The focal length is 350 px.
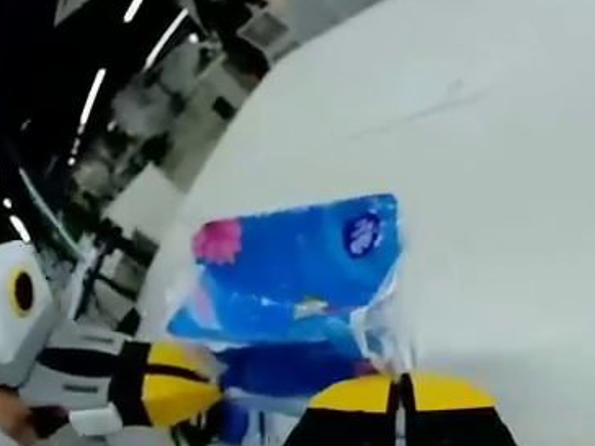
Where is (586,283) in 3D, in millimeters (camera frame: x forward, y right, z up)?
(149, 166, -38)

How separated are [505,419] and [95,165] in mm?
5168

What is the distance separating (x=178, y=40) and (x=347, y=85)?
435.2cm

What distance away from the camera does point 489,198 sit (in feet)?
0.771

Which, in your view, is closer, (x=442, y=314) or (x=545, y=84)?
(x=442, y=314)

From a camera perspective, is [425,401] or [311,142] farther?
[311,142]

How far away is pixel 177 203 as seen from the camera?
2064mm

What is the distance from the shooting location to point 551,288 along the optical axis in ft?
0.542

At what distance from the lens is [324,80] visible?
0.643 meters

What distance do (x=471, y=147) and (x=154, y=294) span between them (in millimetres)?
629

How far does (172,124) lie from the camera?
175.16 inches

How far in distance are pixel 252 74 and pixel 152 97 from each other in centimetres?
203.1

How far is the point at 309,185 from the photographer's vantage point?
437 millimetres

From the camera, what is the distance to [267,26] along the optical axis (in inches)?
98.13

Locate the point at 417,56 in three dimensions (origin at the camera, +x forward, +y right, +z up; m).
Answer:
(0.449, 0.166, 0.250)

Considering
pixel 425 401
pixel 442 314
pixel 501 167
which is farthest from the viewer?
pixel 501 167

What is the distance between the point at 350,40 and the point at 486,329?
720 mm

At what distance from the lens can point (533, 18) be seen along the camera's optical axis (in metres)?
0.313

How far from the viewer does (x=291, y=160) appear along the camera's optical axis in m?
0.521

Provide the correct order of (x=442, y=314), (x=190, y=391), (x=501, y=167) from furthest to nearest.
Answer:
(x=501, y=167) > (x=442, y=314) > (x=190, y=391)

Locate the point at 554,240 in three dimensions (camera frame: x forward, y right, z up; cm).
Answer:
(17.8, 16.4, -1.3)

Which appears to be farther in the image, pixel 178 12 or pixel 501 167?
pixel 178 12

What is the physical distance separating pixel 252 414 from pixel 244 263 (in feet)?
0.576
